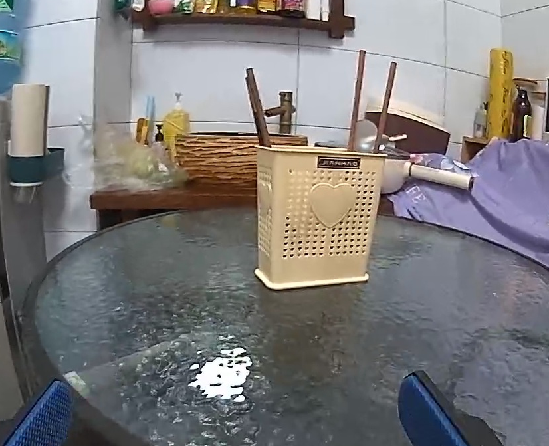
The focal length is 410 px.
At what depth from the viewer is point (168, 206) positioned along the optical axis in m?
1.000

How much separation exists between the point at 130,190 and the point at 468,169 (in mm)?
923

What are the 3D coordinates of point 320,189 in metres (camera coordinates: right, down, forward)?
(0.050, -0.037, 0.437)

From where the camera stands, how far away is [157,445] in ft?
0.689

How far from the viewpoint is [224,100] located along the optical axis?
139.6 centimetres

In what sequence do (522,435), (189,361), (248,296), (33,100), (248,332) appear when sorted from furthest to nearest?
(33,100), (248,296), (248,332), (189,361), (522,435)

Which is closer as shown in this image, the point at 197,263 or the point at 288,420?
the point at 288,420

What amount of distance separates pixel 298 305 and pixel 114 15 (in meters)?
1.090

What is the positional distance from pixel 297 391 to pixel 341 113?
1.307 metres

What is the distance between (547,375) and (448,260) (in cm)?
32.0

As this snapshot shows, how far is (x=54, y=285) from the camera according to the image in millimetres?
420

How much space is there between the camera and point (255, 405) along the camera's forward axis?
259 mm

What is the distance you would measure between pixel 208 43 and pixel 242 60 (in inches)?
5.40

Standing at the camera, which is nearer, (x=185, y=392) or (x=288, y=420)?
(x=288, y=420)

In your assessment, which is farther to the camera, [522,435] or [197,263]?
[197,263]

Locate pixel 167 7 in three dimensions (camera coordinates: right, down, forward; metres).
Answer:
(-0.341, -0.738, 1.212)

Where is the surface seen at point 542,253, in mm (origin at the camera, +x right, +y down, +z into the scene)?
(661, 58, 843)

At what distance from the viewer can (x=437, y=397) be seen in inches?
3.62

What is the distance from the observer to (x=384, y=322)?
0.391 metres

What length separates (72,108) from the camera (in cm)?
96.7

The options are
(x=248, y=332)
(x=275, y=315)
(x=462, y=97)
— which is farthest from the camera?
(x=462, y=97)

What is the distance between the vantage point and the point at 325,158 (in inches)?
16.91

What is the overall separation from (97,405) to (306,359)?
0.551 feet
